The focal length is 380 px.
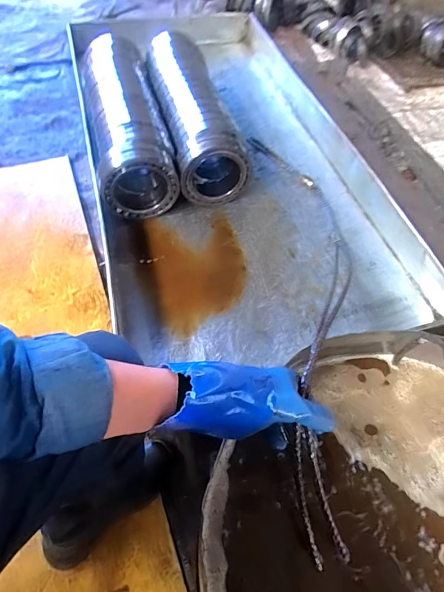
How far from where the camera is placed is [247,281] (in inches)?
34.94

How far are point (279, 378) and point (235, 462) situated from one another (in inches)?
7.20

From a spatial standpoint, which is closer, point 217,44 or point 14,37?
point 217,44

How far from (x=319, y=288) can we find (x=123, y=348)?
0.528 m

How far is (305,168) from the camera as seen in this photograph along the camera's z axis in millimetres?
1067

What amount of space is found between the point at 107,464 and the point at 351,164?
90.9 cm

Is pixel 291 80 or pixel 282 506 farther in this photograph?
pixel 291 80

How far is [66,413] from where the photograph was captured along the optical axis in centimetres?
32.3

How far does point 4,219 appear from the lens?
112.3 centimetres

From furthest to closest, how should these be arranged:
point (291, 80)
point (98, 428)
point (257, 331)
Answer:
point (291, 80)
point (257, 331)
point (98, 428)

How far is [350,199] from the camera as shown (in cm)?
99.9

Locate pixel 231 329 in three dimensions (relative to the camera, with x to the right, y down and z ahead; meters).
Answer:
(0.021, 0.073, 0.821)

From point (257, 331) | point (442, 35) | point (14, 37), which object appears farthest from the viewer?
point (14, 37)

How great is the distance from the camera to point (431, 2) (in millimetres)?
1676

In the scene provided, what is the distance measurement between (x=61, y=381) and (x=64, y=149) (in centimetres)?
125.4

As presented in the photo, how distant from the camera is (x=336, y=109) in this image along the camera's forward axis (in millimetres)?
1174

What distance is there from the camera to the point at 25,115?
57.21 inches

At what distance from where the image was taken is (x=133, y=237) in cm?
101.4

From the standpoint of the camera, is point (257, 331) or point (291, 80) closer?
point (257, 331)

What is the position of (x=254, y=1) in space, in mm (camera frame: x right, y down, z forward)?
(137, -1214, 1539)

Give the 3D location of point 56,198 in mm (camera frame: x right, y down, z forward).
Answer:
(-511, -302, 1189)

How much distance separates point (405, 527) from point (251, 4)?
1.901 meters

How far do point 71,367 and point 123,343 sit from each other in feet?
0.437
